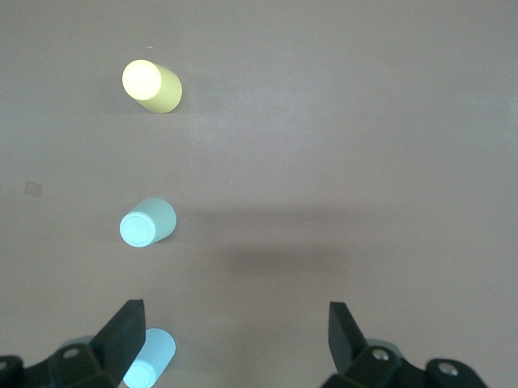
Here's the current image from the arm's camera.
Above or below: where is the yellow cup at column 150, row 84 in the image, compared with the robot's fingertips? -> In the image, the yellow cup at column 150, row 84 is above the robot's fingertips.
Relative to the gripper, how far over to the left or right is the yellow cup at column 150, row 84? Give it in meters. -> The left-right offset of the yellow cup at column 150, row 84 with respect to the end effector is 0.144m to the left.
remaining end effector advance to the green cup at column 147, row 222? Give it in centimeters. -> For the fingertips to be even with the green cup at column 147, row 222, the arm must advance 31.3cm.
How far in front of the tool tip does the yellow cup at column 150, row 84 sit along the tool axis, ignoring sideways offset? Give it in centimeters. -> Along the gripper's pointing direction, the yellow cup at column 150, row 84 lies ahead of the fingertips by 30.9cm.
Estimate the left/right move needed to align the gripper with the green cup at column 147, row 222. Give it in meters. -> Measured sideways from the fingers, the position of the green cup at column 147, row 222 is 0.159m to the left.
